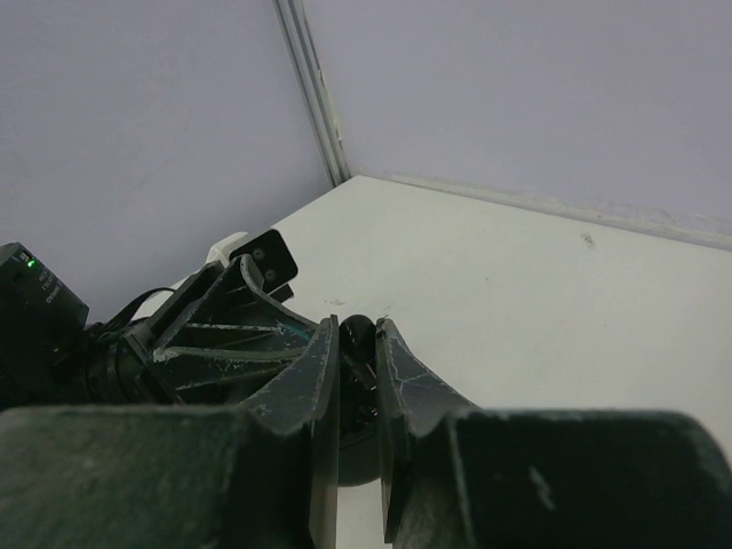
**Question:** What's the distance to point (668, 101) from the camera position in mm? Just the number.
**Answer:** 398

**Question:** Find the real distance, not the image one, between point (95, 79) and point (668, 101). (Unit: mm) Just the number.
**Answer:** 654

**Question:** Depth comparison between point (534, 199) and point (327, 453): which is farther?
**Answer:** point (534, 199)

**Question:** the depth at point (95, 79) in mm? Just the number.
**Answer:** 572

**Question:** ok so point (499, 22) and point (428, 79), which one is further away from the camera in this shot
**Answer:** point (428, 79)

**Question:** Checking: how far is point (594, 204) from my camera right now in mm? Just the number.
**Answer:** 510

